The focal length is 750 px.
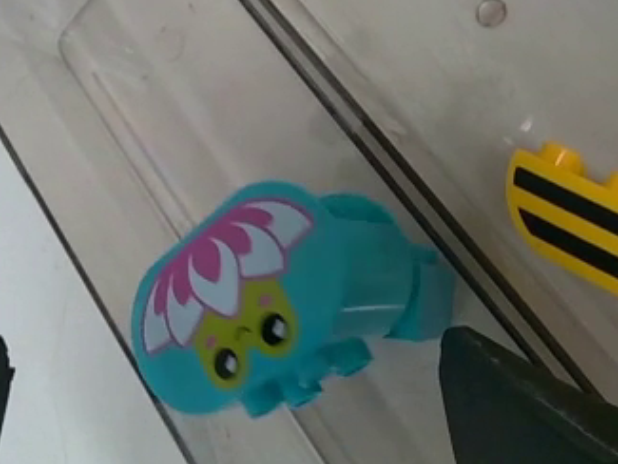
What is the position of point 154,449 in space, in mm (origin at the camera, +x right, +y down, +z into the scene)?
(-51, 72, 244)

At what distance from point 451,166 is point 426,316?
0.048 m

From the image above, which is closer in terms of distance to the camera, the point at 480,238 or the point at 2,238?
the point at 480,238

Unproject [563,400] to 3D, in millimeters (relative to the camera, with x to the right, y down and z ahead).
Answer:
(35, 23, 105)

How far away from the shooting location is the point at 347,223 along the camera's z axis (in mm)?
155

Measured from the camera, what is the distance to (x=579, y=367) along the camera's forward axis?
191 mm

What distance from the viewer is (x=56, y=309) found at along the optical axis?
26.6cm

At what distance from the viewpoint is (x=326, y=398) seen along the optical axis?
0.724 ft

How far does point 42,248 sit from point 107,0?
93 mm

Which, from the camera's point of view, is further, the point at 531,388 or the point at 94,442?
the point at 94,442

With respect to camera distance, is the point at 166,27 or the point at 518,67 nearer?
the point at 518,67

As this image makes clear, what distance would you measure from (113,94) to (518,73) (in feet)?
0.452

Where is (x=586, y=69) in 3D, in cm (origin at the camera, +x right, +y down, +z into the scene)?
(7.1, -4.2, 20.0)

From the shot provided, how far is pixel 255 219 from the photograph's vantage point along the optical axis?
0.504ft

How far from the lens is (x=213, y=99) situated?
0.806 ft

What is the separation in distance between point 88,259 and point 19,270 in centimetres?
6.5

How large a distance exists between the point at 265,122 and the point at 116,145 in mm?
59

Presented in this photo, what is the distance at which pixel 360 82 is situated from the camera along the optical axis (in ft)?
0.737

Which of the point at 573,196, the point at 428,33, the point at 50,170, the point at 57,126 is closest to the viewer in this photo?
the point at 573,196

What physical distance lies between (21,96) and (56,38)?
0.032 meters

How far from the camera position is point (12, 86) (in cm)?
25.4

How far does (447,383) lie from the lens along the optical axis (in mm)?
147

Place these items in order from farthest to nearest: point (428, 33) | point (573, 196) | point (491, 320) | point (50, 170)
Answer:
point (50, 170), point (428, 33), point (491, 320), point (573, 196)
